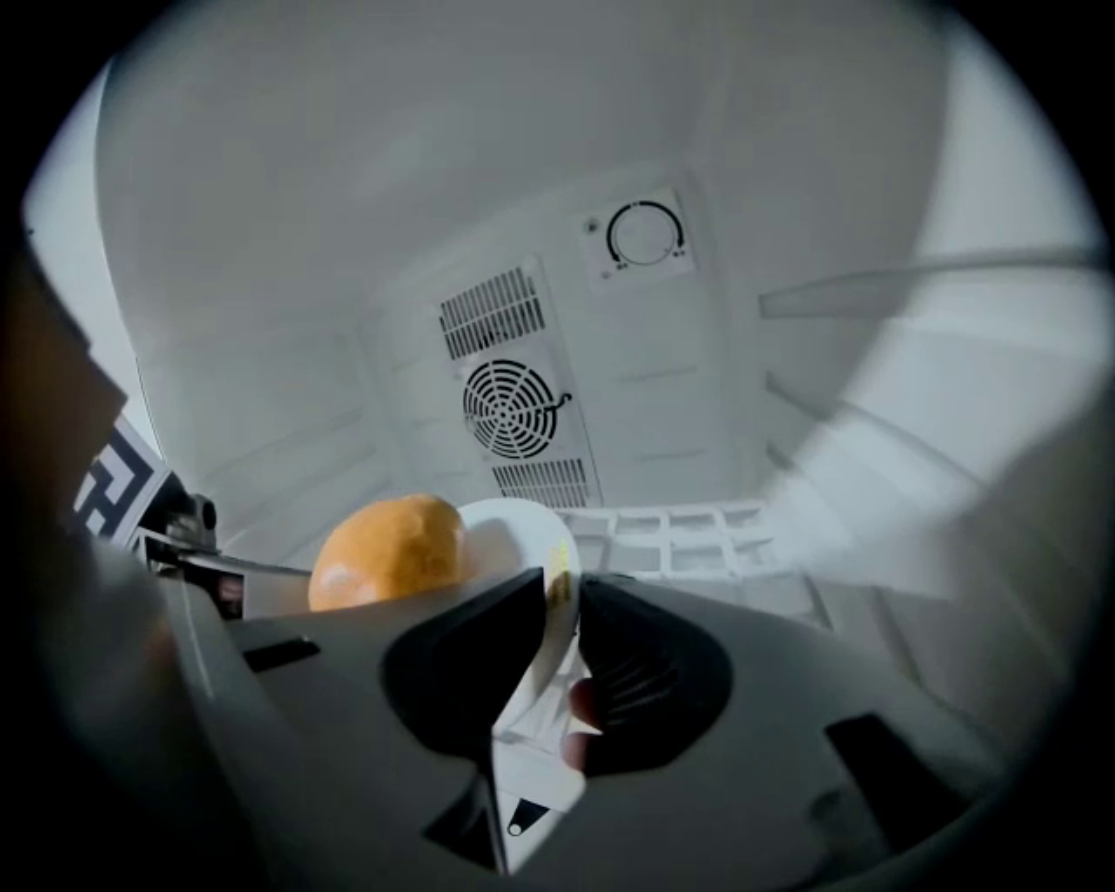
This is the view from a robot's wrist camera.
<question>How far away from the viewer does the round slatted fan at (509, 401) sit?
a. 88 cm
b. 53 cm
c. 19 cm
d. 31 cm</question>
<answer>c</answer>
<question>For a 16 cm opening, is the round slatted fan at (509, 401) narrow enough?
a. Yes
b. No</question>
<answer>a</answer>
